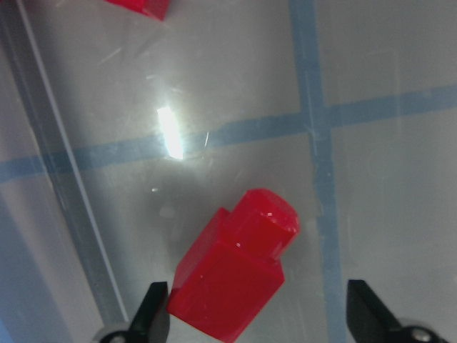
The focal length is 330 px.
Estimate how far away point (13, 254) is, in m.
0.16
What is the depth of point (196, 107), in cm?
13.9
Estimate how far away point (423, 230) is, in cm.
15.9
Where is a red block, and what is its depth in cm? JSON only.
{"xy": [235, 279], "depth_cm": 12.5}
